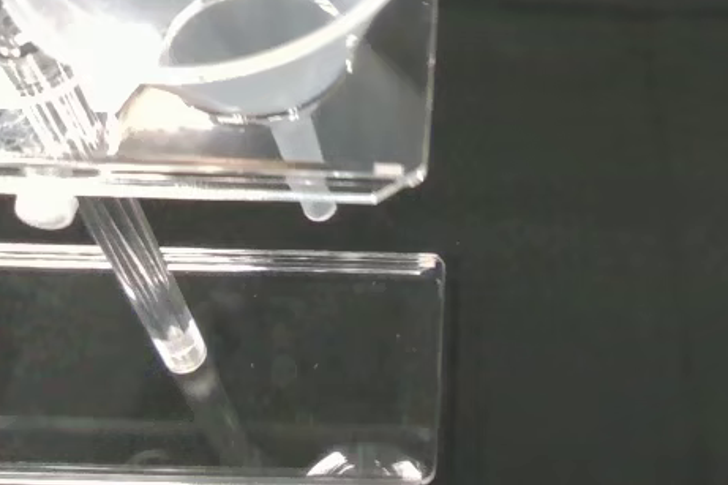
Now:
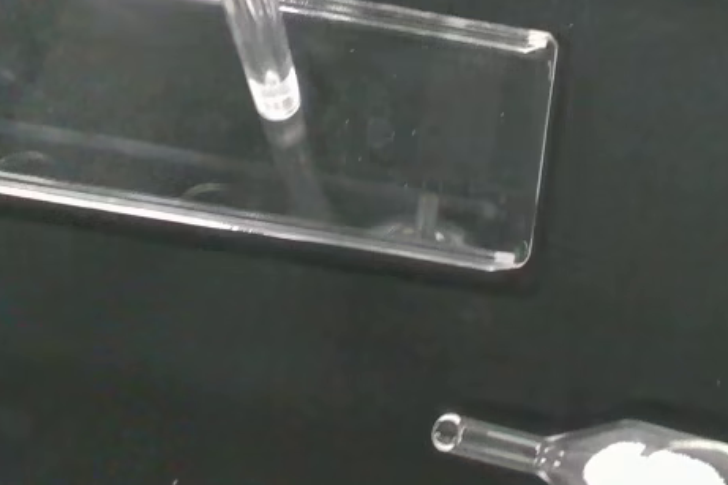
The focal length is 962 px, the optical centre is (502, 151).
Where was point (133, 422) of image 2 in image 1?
out of view
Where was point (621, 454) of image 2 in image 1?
out of view
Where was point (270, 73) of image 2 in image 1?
[173, 329]
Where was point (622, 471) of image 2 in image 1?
out of view
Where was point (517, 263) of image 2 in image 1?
[424, 479]
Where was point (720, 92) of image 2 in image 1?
[600, 286]
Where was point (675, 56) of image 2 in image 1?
[555, 259]
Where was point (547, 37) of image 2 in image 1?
[434, 257]
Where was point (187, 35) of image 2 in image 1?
[98, 306]
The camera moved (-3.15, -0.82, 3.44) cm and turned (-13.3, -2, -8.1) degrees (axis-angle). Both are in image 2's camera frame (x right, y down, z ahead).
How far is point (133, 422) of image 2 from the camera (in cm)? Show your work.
In image 1: out of view, so can't triangulate
Estimated depth ≈ 31.3 cm
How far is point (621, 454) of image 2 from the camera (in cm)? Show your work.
In image 1: out of view, so can't triangulate
Estimated depth ≈ 31.5 cm
